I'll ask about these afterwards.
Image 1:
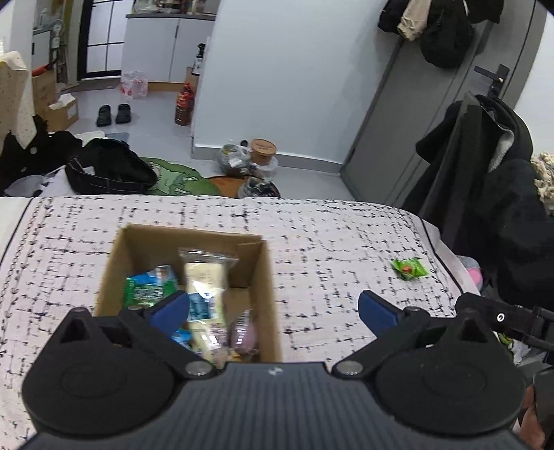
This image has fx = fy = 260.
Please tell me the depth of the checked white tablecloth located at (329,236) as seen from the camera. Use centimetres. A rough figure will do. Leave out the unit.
43
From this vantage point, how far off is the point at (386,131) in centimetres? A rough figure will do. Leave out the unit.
121
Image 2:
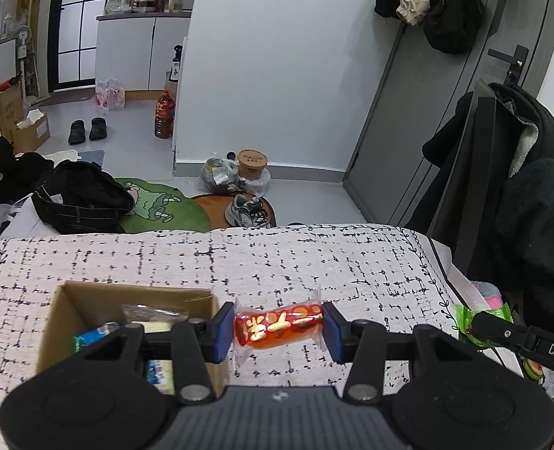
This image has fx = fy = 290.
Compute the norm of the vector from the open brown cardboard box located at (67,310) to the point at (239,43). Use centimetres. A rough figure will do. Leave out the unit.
116
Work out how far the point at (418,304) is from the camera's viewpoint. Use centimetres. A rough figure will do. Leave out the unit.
38
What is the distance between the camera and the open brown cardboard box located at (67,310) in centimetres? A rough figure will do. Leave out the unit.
21
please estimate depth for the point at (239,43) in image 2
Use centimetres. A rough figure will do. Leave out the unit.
101
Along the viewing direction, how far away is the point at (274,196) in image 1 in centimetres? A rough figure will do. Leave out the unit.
109
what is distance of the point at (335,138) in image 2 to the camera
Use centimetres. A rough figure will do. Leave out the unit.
142
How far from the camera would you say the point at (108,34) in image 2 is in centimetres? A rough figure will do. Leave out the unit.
157
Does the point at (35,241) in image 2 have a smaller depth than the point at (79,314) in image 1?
no
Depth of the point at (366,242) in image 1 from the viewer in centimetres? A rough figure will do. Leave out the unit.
44
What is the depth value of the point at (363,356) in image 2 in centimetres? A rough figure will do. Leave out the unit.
7
